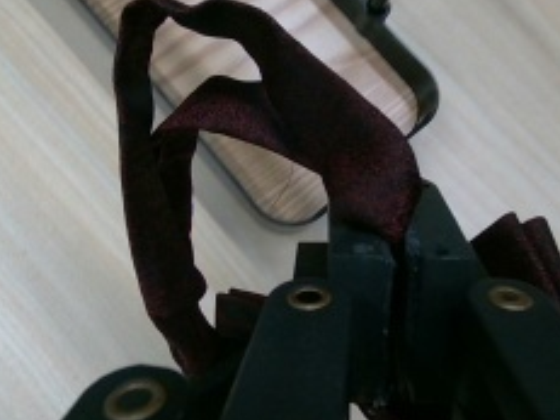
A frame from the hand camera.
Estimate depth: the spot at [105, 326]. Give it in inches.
About 8.9 in

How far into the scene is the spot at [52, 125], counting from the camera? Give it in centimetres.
About 23.9 cm

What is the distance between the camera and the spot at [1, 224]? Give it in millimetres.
About 230 mm

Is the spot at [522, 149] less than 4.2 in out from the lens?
No

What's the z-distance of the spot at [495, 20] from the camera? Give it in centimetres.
About 26.9 cm

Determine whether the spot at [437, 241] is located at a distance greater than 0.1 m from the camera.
No

